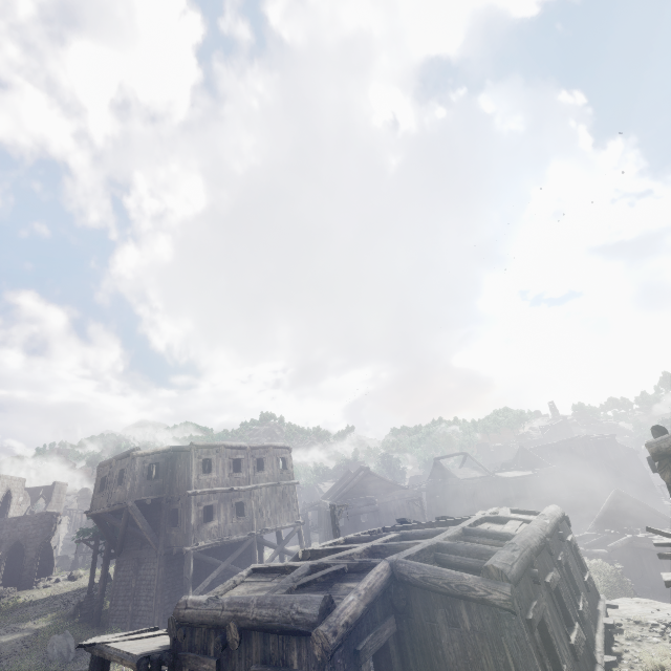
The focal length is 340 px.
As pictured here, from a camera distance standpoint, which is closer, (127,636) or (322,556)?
(127,636)

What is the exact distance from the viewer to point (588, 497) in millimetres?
47125

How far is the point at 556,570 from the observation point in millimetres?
8672

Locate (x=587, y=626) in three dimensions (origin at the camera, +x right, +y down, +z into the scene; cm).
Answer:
(676, 780, 899)

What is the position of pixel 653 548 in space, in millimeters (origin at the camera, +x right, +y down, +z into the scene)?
(22570, 15133, 23797)

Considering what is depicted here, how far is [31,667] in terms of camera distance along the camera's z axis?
50.3 ft

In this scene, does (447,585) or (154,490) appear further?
(154,490)

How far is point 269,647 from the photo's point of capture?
19.6 feet

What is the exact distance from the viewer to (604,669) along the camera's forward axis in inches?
316

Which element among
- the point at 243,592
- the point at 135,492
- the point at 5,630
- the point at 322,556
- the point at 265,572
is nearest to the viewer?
the point at 243,592

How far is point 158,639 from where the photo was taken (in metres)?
8.41

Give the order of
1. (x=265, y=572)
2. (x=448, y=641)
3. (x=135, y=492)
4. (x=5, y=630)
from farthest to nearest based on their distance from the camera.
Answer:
1. (x=5, y=630)
2. (x=135, y=492)
3. (x=265, y=572)
4. (x=448, y=641)

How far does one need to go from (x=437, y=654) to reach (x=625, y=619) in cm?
1010

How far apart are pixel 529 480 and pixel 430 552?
134ft

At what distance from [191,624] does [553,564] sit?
9102mm

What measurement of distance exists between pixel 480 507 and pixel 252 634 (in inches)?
1657

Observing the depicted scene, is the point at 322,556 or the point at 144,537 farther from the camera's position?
the point at 144,537

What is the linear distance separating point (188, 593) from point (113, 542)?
25.3 ft

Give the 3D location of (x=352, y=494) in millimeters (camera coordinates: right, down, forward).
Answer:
(1766, 16215, 34250)

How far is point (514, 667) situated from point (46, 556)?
51.0m

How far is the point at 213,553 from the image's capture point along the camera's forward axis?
2170 centimetres

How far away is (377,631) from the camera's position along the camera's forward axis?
612 centimetres

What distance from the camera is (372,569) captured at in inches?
276
